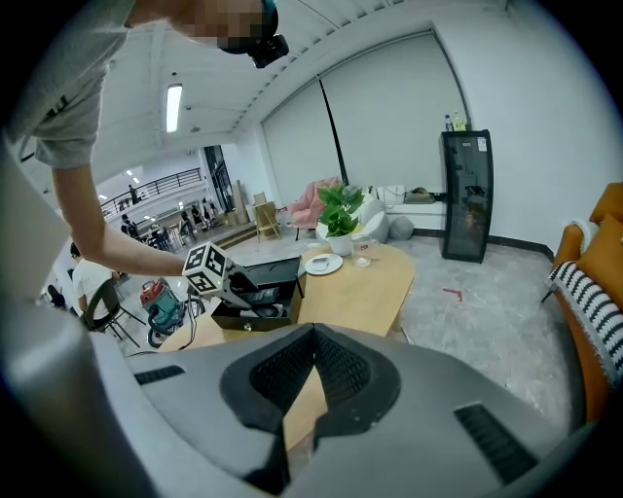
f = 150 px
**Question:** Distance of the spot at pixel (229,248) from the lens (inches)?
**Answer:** Approximately 120.1 in.

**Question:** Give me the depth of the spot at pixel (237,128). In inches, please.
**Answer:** Approximately 113.6 in.

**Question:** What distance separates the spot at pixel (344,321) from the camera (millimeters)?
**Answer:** Approximately 330 mm.

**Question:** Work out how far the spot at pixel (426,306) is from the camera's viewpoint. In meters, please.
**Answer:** Approximately 0.743 m.

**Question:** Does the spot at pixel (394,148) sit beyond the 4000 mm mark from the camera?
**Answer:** Nope.

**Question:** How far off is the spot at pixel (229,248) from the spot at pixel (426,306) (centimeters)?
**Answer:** Approximately 349.4 cm.

